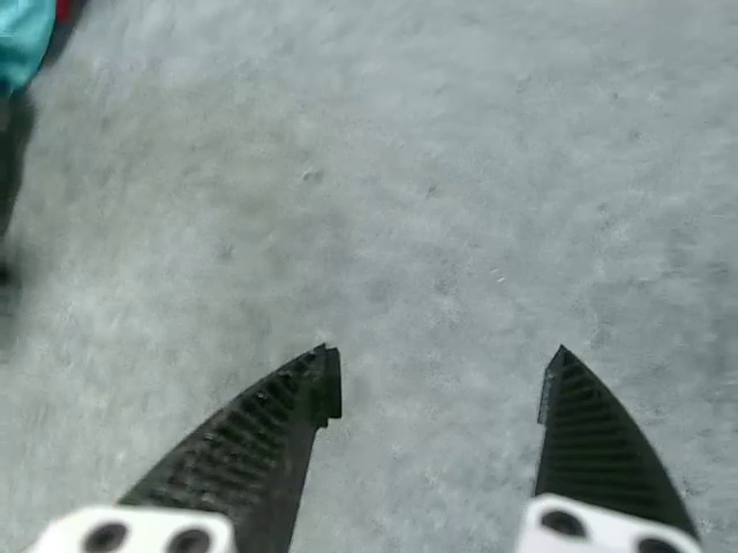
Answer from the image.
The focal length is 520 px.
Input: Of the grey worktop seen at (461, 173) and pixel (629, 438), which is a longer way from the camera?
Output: grey worktop seen at (461, 173)
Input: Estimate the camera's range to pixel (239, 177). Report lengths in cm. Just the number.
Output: 32.2
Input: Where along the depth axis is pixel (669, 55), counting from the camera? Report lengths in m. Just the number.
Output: 0.281
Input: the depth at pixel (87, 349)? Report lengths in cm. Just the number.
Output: 33.3
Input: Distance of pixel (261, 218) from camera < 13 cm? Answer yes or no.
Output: no
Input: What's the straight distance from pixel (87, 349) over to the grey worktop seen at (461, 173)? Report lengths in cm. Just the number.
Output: 25.6
